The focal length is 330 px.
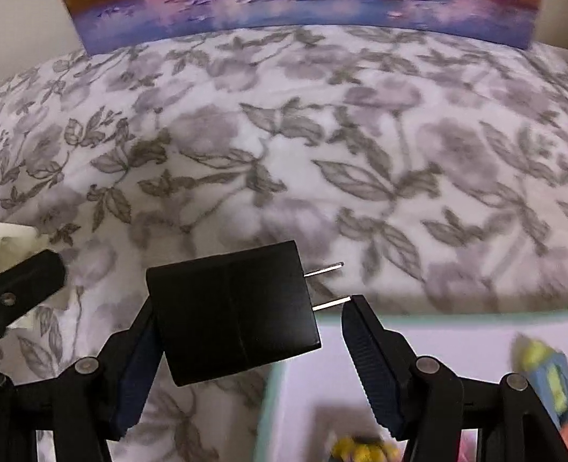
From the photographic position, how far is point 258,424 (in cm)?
17.5

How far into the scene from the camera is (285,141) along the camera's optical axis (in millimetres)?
248

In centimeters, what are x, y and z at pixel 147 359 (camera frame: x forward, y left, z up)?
(8.9, 4.1, -4.0)

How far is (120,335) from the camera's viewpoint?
3.41 inches

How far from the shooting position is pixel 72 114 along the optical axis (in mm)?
304

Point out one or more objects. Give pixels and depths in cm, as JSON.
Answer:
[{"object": "black plug adapter", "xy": [236, 312], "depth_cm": 10.5}]

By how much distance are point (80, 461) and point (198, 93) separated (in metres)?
0.30

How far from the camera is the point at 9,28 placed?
32.5cm

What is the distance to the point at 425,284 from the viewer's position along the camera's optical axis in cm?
19.7

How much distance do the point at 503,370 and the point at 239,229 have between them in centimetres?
20.5

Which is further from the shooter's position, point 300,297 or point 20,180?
point 20,180

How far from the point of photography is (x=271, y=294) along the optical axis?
0.355 ft

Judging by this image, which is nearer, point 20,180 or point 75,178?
point 75,178

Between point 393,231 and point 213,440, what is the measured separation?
0.580 feet

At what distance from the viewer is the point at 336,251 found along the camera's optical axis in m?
0.21

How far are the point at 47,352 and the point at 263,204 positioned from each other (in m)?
0.21

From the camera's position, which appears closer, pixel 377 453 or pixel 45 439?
pixel 377 453

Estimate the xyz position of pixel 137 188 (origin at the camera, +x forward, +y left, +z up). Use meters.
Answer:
(0.247, 0.119, 0.034)
